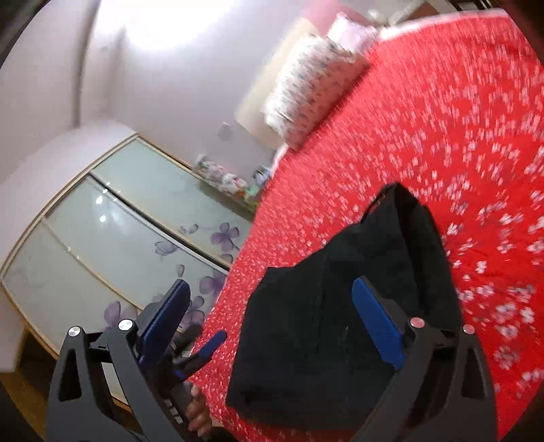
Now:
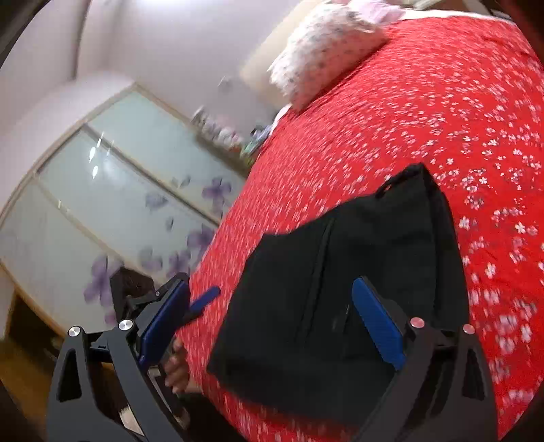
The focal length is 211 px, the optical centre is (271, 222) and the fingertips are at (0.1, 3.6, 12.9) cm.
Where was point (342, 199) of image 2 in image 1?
[341, 229]
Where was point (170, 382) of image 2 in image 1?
[193, 427]
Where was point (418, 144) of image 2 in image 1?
[404, 165]
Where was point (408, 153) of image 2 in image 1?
[396, 176]
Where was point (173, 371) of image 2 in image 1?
[195, 416]
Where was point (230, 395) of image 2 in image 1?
[250, 425]
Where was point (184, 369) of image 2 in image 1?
[205, 413]
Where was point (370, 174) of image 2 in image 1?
[365, 202]
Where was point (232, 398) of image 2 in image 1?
[252, 427]
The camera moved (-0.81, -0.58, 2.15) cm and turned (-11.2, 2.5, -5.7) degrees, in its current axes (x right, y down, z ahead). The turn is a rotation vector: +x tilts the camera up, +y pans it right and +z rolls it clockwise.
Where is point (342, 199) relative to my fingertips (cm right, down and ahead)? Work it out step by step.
In image 1: (341, 229)
Lens distortion: small
With the camera's turn undone = (341, 229) rotated by (11.2, -2.5, 5.7) degrees = (333, 194)
Shift in x = 333 − 342 = -9 px, too small to triangulate
Estimated depth ≈ 31.5 cm
Right of the camera ≈ 11.2 cm
Down from the camera ≈ -3.5 cm
Offset = (right, down, depth) − fingertips = (11.2, -3.5, 31.5) − (0.1, 3.6, 12.9) = (11.1, -7.1, 18.6) cm
Between the fingers? no
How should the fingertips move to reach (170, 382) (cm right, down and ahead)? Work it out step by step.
In image 1: (193, 427)
Lens distortion: too large to triangulate
Estimated depth ≈ 19.8 cm
Right of the camera ≈ -13.7 cm
Down from the camera ≈ 21.9 cm
Offset = (right, down, depth) − fingertips = (-13.7, 21.9, 19.8) − (0.1, 3.6, 12.9) = (-13.8, 18.3, 6.9) cm
Between the fingers? no
